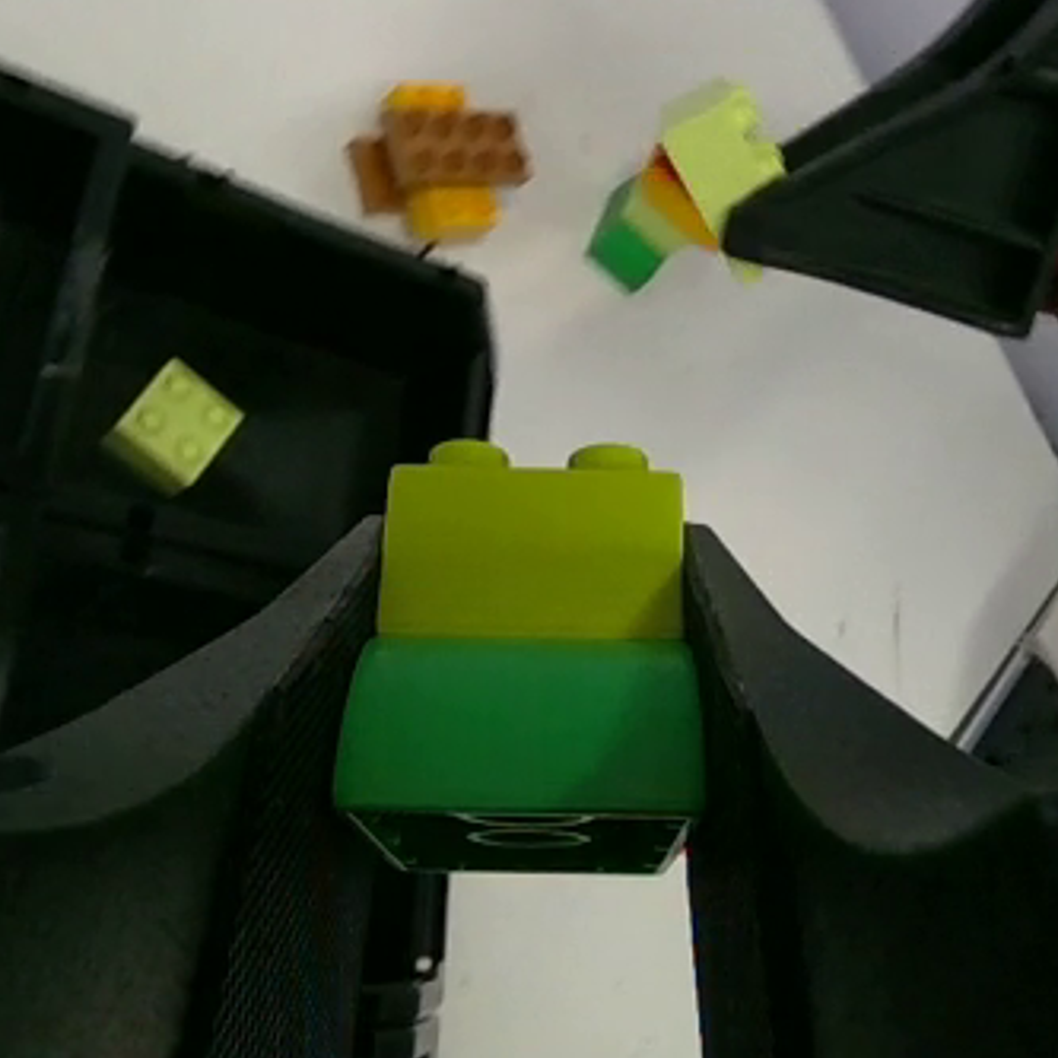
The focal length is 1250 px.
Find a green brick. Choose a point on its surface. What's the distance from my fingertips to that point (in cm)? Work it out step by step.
Where the fingertips would meet: at (537, 540), depth ~ 14.9 cm
Green brick: at (497, 551), depth ~ 12.7 cm
Ahead = object depth - fingertip depth = 12.7 - 14.9 = -2.2 cm
Right of the fingertips ~ -0.3 cm
Down from the fingertips ~ -0.1 cm
Distance = sqrt(ahead**2 + right**2 + down**2) = sqrt((-2.2)**2 + (-0.3)**2 + (-0.1)**2) = 2.2 cm
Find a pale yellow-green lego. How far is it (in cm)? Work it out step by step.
Location: (179, 424)
Edge pixels: (137, 475), (208, 389)
Apparent span = sqrt((208 - 137)**2 + (475 - 389)**2) = 112 px
Actual span ~ 3.7 cm
Distance from the camera = focal length * actual span / apparent span = 1250 * 3.7 / 112 = 41.3 cm
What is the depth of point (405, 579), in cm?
12.5
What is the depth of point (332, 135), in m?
0.522
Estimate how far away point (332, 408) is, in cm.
48.2
